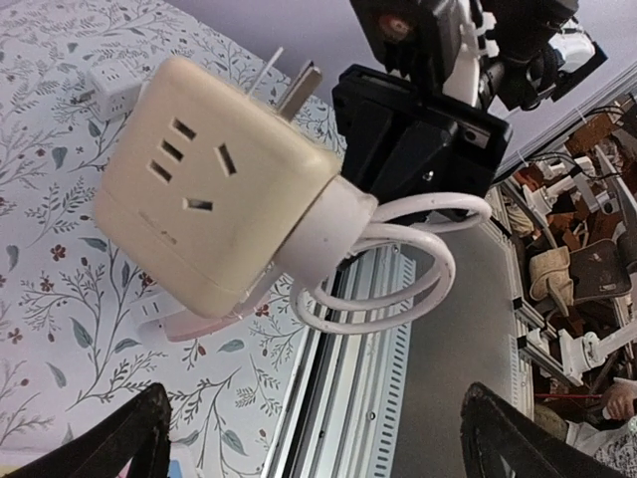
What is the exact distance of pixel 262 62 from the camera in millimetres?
624

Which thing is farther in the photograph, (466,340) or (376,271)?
(466,340)

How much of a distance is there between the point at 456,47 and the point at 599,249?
7.018ft

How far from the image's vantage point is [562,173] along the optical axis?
1094mm

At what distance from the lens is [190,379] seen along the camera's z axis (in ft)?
0.949

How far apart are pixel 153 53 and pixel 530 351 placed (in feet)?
3.251

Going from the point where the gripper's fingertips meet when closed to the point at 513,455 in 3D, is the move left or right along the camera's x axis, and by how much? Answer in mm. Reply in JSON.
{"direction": "right", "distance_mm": 49}

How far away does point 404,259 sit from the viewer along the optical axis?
56.2 centimetres

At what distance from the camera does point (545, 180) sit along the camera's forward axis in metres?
1.167

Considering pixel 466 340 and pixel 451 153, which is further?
pixel 466 340

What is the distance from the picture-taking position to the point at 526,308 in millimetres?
731

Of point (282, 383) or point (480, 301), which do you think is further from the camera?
point (480, 301)

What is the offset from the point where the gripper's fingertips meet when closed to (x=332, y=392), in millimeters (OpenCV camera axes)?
(20, 132, 275)

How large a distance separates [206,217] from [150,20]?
645 millimetres

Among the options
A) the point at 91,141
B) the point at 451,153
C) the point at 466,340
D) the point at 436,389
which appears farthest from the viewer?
the point at 466,340

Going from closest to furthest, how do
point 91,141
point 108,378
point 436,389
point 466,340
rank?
point 108,378, point 91,141, point 436,389, point 466,340

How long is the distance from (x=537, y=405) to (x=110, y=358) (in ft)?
3.170

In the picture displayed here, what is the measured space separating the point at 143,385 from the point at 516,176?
1448mm

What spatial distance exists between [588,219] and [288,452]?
182.59 inches

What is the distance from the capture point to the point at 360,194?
0.312 ft

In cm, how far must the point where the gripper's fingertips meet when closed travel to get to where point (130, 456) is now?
5.6

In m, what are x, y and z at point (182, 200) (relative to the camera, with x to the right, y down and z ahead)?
(-0.033, -0.008, 0.080)

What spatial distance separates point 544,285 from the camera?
144.1 cm

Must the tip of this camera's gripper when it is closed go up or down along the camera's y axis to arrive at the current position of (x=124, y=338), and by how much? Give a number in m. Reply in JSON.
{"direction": "down", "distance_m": 0.043}

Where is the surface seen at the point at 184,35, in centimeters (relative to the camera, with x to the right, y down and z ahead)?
(-24.6, -37.5, 53.3)

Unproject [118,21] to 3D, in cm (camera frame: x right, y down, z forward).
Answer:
(-35.0, -38.0, 45.5)

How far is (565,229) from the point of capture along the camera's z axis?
11.675 feet
